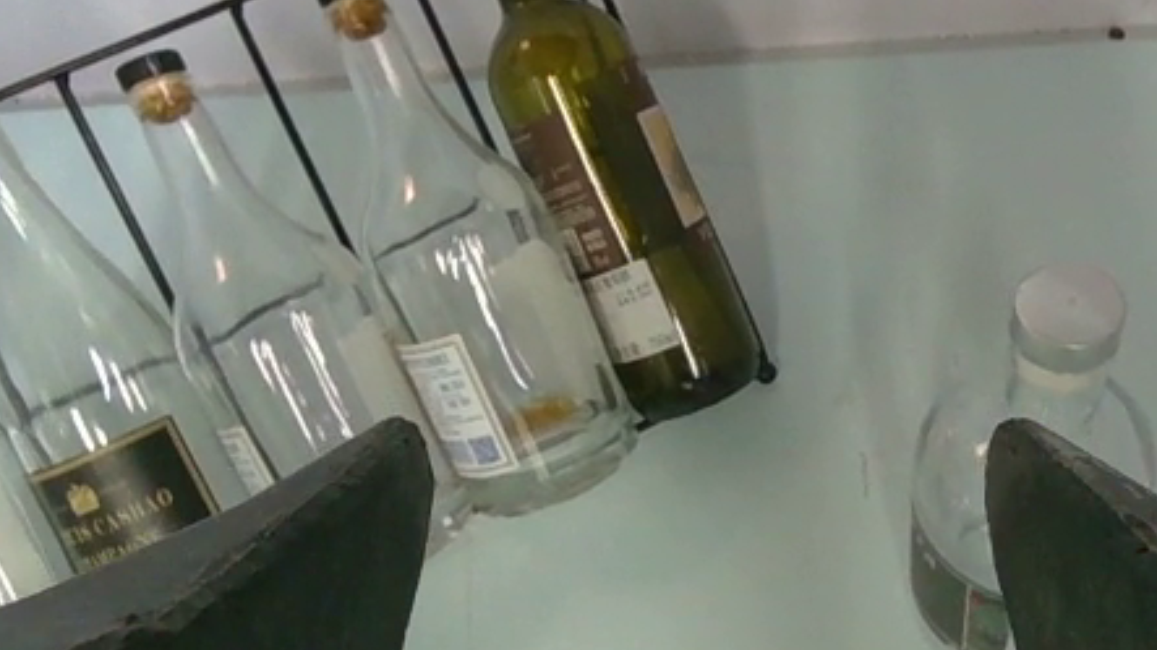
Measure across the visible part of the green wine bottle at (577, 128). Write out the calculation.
Physical size ≈ 7.1 cm
Edge pixels: (517, 156), (652, 94)
Size in pixels = √((652 - 517)² + (156 - 94)²) = 149 px
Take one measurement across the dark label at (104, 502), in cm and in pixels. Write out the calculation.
Physical size ≈ 6.4 cm
Edge pixels: (55, 525), (193, 462)
Size in pixels = √((193 - 55)² + (525 - 462)²) = 152 px
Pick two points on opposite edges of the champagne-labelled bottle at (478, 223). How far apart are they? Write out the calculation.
Physical size ≈ 8.2 cm
Edge pixels: (371, 268), (538, 199)
Size in pixels = √((538 - 371)² + (268 - 199)²) = 181 px
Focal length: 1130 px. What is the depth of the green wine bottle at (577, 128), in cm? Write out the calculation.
Depth = focal length × physical size / size in pixels = 1130 × 7.1 / 149 = 53.8 cm
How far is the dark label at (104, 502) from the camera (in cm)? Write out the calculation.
Depth = focal length × physical size / size in pixels = 1130 × 6.4 / 152 = 47.6 cm
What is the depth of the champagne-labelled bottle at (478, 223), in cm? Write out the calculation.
Depth = focal length × physical size / size in pixels = 1130 × 8.2 / 181 = 51.2 cm
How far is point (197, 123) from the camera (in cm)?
50.0
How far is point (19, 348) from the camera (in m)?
0.491
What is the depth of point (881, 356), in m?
0.615
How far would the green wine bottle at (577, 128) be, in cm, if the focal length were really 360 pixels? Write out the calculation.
Depth = focal length × physical size / size in pixels = 360 × 7.1 / 149 = 17.2 cm
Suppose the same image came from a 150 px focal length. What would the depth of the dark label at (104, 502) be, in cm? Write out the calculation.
Depth = focal length × physical size / size in pixels = 150 × 6.4 / 152 = 6.3 cm
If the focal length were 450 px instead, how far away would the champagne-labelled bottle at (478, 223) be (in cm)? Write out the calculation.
Depth = focal length × physical size / size in pixels = 450 × 8.2 / 181 = 20.4 cm
